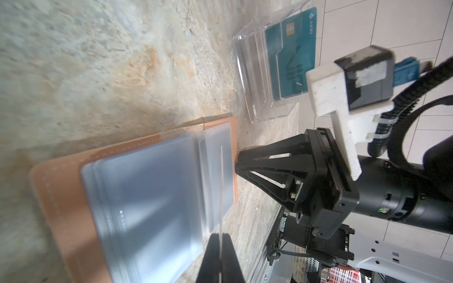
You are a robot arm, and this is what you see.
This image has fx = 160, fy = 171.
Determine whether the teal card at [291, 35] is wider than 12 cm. No
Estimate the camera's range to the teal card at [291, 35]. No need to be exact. ~18 cm
